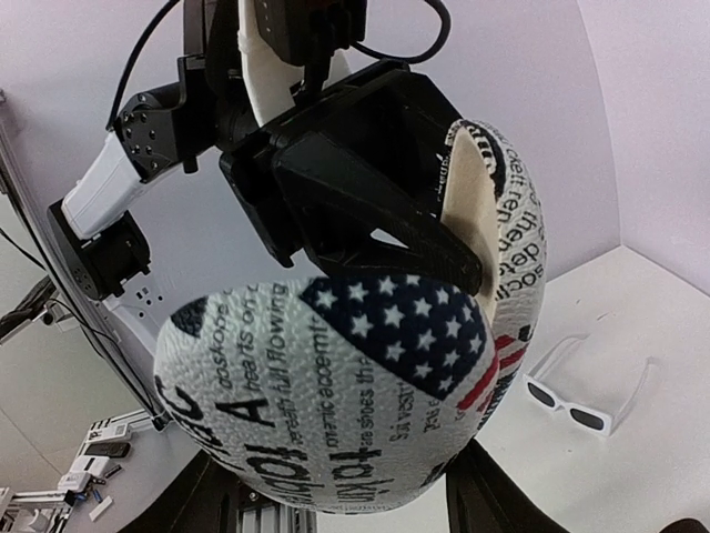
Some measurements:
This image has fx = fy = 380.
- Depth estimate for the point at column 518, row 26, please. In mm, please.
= 507
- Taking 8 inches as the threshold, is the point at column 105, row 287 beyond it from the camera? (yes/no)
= Yes
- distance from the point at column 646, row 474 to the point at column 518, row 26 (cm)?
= 67.4
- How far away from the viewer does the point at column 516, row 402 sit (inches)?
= 18.7
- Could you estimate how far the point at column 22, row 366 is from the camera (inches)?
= 32.4
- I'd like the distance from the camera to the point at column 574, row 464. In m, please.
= 0.354
